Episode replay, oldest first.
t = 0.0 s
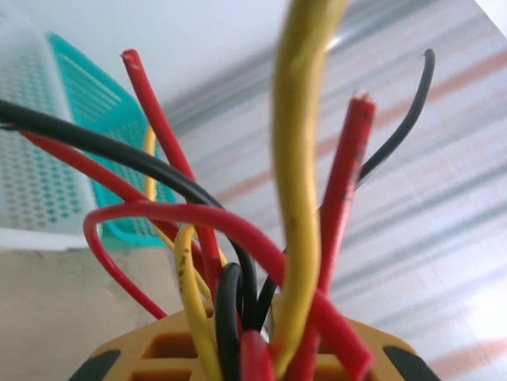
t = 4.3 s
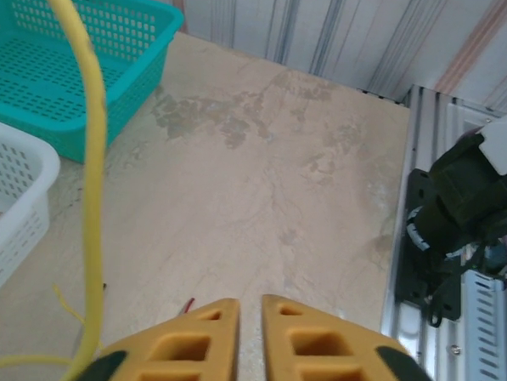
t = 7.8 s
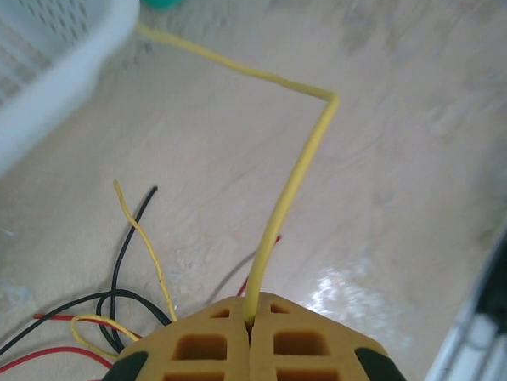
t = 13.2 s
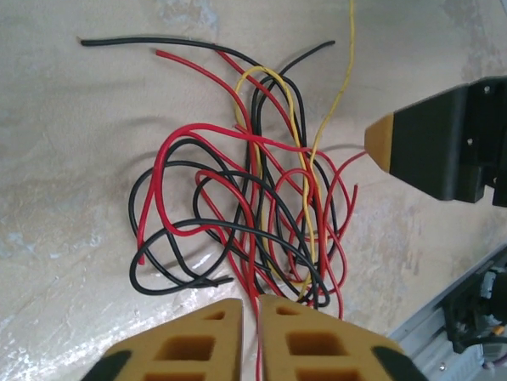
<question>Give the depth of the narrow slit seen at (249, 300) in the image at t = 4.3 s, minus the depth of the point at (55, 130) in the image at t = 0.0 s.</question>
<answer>11 in.</answer>
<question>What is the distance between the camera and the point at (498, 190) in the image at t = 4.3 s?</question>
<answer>About 11 in.</answer>
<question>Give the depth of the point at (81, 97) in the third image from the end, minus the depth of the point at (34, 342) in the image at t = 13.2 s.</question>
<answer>12 in.</answer>
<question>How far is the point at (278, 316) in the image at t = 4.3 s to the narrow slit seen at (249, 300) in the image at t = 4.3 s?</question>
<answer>About 11 in.</answer>
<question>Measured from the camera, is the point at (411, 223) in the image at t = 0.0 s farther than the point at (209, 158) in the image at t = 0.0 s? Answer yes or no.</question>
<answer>No.</answer>
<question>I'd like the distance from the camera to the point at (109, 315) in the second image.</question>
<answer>About 13 in.</answer>
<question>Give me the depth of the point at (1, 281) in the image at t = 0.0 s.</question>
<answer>About 14 in.</answer>
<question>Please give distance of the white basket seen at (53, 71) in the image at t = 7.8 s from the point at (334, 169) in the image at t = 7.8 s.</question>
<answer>About 9 in.</answer>
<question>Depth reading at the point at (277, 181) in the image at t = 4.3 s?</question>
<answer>About 17 in.</answer>
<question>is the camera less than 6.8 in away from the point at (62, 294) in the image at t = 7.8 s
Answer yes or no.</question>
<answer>No.</answer>
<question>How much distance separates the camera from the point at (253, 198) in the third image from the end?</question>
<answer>About 17 in.</answer>
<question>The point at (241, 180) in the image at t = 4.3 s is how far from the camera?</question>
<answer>About 17 in.</answer>
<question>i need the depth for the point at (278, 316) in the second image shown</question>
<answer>About 3 in.</answer>
